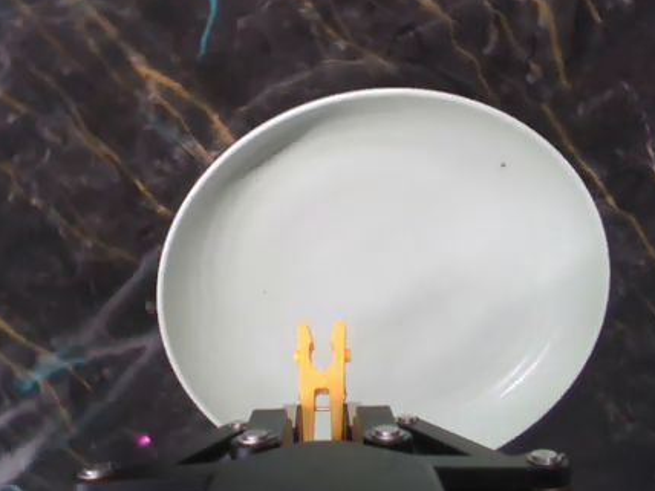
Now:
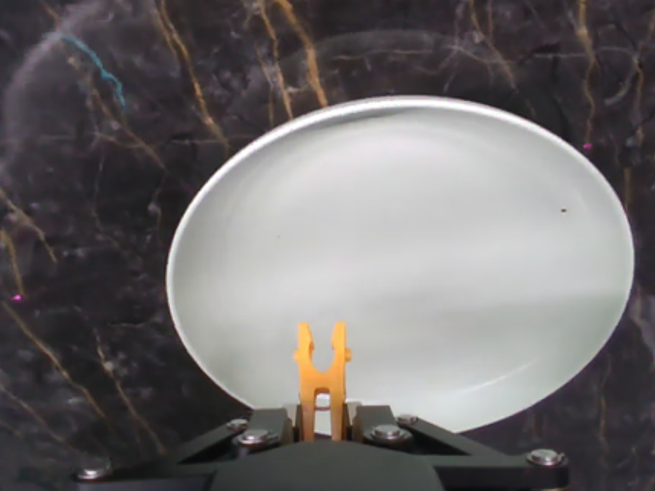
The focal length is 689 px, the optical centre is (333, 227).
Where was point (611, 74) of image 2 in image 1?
[474, 25]
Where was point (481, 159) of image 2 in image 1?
[401, 148]
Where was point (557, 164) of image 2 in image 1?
[461, 120]
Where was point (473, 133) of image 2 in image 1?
[377, 125]
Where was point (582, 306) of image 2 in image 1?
[573, 251]
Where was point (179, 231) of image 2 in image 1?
[160, 309]
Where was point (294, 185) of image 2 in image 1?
[254, 237]
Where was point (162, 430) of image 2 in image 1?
out of view
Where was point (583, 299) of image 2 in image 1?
[570, 243]
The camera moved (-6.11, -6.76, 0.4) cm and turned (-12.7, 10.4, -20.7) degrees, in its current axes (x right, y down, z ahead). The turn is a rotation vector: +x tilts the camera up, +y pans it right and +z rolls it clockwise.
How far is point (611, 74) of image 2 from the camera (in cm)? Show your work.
Match in image 1: (474, 25)
Lens distortion: small
Corrected for the turn = (474, 25) rotated by (12.7, -10.4, 20.7) degrees = (449, -96)
Disparity in y = -96 − 74 = -170 px
Pixels from centre = -96 − 227 = -323 px
Depth = (focal length × move down − pixels from centre × move ahead) / disparity = (689 × (-6.76) − (-323) × 0.4) / (-170) = (-4657.64 − (-129.2)) / (-170) = -4528.44 / (-170) = 26.6 cm
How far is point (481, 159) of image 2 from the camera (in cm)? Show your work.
Match in image 1: (401, 148)
Lens distortion: small
Corrected for the turn = (401, 148) rotated by (12.7, -10.4, 20.7) degrees = (331, -1)
Disparity in y = -1 − 159 = -160 px
Pixels from centre = -1 − 227 = -228 px
Depth = (focal length × move down − pixels from centre × move ahead) / disparity = (689 × (-6.76) − (-228) × 0.4) / (-160) = (-4657.64 − (-91.2)) / (-160) = -4566.44 / (-160) = 28.5 cm
